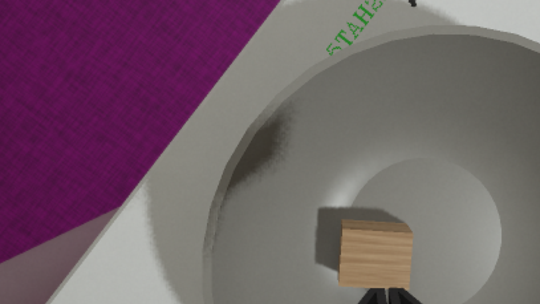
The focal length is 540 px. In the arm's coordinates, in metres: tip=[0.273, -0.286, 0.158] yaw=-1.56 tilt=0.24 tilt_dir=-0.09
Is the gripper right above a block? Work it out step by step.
Block: pixel (374, 254)
Spot straight below the gripper: (360, 214)
Offset right in the picture ≈ 0.004 m
Offset up in the picture ≈ -0.011 m
Picture right, in the arm's axes = (cos(yaw), sin(yaw)) = (cos(-1.56), sin(-1.56)) = (0.011, -1.000)
Picture up, in the arm's axes = (-sin(yaw), cos(yaw)) = (1.000, 0.011)
Move = offset right × picture right + offset up × picture up = 0.004 × (0.011, -1.000) + (-0.011) × (1.000, 0.011) = (-0.011, -0.004) m
New position = tip + move = (0.273, -0.286) + (-0.011, -0.004) = (0.262, -0.290) m
Distance to move = √((-0.011)² + (-0.004)²) = 0.012 m
Lined up (within 0.02 m)? 0.012 < 0.02, so yes
